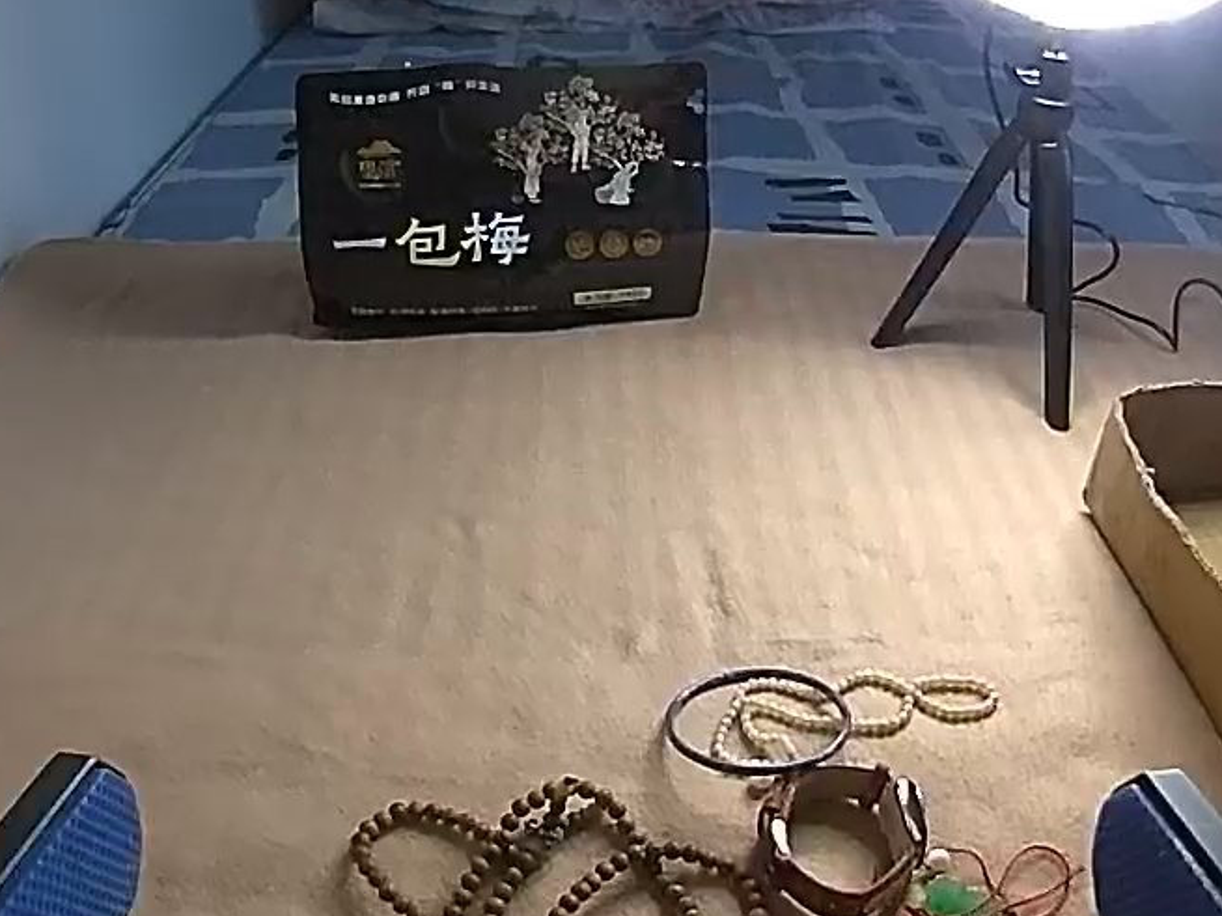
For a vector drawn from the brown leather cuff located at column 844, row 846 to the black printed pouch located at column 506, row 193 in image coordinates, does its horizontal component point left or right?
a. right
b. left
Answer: b
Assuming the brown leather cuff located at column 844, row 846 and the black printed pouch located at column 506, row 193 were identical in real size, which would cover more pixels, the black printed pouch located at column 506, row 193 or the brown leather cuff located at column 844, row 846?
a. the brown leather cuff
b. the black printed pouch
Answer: a
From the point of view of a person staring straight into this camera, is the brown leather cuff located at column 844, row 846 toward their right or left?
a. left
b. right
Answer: a
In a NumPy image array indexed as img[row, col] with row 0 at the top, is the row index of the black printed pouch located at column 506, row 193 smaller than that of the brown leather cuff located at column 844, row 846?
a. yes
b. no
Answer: a
